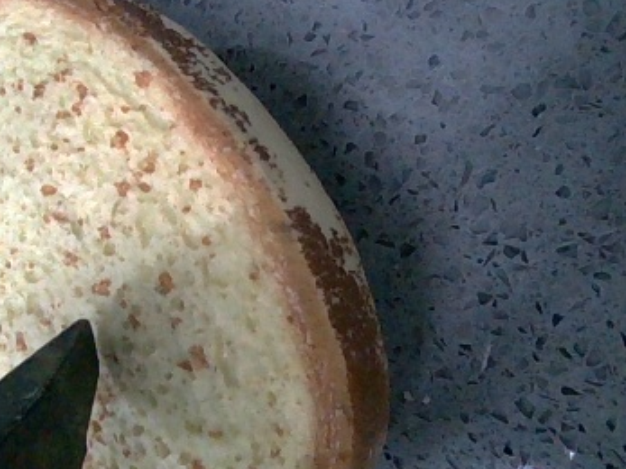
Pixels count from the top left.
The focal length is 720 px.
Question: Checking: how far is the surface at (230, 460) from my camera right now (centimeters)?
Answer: 10cm

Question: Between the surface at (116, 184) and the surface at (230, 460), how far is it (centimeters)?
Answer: 4cm

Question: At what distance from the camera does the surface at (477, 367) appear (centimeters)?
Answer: 12cm

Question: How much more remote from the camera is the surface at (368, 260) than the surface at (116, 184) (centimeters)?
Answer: 2cm

